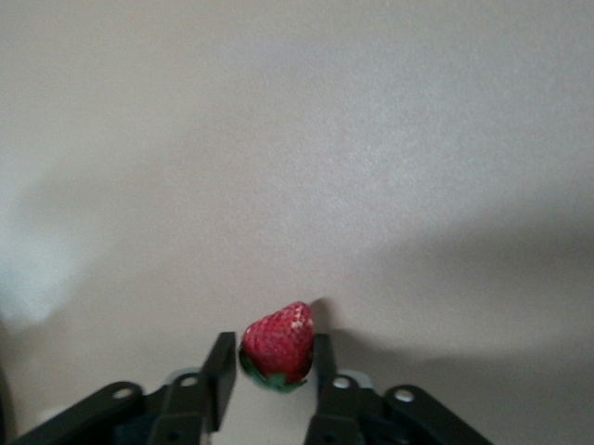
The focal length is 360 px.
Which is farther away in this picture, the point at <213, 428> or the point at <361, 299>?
point at <361, 299>
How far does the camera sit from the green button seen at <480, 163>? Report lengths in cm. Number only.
Not found
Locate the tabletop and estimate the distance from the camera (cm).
<370, 138>, 15.4 cm
